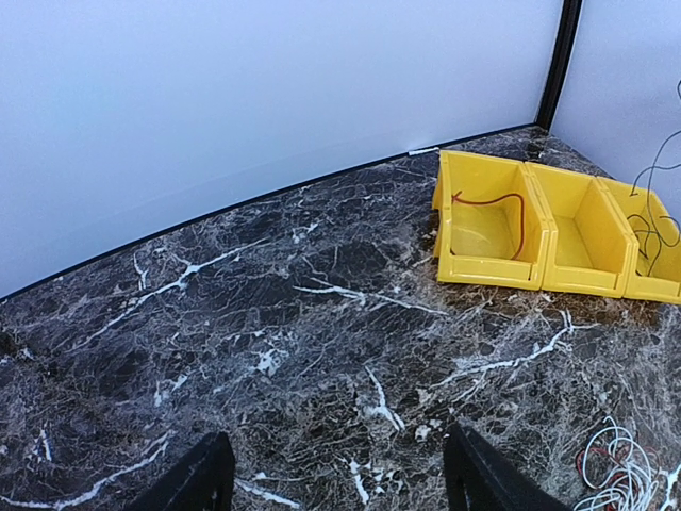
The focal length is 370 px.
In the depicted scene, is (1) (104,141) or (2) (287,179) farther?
(2) (287,179)

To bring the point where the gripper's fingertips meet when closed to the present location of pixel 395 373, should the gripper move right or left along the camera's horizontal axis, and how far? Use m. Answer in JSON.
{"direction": "right", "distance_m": 0.057}

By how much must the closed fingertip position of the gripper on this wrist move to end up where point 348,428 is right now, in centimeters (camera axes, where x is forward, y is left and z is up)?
(20.2, -1.2, -9.5)

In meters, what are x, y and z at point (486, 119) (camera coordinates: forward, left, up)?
(0.659, -0.314, 0.278)

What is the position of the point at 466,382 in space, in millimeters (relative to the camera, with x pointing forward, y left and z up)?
(317, -128, -119)

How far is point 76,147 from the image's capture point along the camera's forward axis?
361 millimetres

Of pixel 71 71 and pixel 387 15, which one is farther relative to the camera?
pixel 387 15

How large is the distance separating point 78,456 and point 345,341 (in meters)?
0.301

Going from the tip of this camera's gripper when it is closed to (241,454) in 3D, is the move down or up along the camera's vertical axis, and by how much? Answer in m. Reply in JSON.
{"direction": "down", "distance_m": 0.116}

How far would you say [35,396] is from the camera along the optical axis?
300 millimetres

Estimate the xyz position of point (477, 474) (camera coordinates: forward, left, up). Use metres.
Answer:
(0.068, -0.033, -0.049)

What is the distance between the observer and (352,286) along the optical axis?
401 millimetres

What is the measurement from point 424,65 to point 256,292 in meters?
0.431

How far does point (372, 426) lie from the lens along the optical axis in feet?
0.967

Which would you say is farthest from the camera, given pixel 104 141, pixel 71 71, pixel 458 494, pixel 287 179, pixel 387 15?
pixel 287 179

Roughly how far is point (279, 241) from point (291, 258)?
0.111 feet

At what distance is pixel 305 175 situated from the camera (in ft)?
1.842

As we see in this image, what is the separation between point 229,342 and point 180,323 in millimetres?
65

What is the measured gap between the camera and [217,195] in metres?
0.510

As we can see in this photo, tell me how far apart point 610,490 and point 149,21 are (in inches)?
26.43

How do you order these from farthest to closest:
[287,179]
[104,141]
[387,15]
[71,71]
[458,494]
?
1. [287,179]
2. [387,15]
3. [104,141]
4. [71,71]
5. [458,494]

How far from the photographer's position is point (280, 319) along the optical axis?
375 mm

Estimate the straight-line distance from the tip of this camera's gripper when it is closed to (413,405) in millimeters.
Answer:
239

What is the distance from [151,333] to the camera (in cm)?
36.3

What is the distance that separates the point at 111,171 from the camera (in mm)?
406

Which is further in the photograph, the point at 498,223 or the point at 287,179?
the point at 287,179

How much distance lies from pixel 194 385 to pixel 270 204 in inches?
10.77
